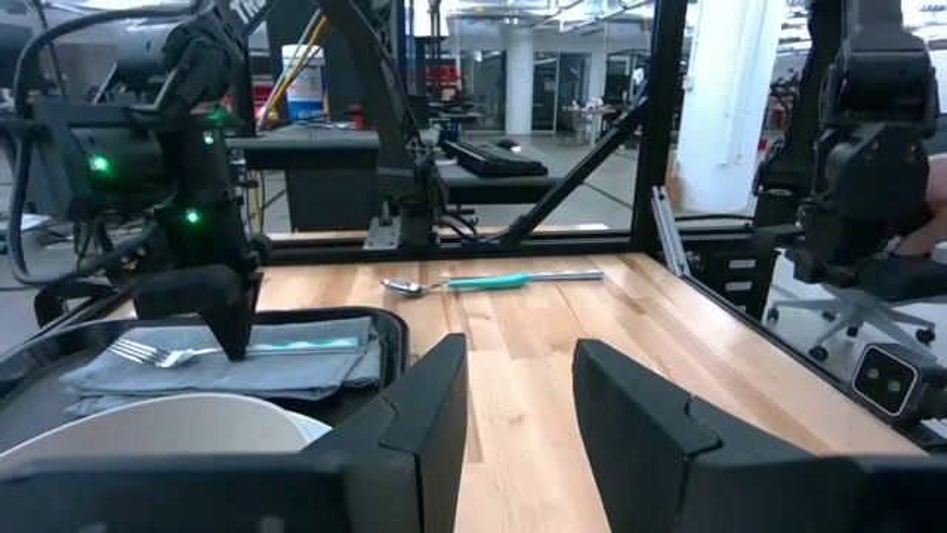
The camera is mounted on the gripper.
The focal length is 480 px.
Aligning the TCP with the white bowl at pixel column 188, row 422 requires a shift to the left.
Viewed through the wrist-mounted camera, the white bowl at pixel column 188, row 422 is displaced vertically from the gripper's boresight by 123 mm down.
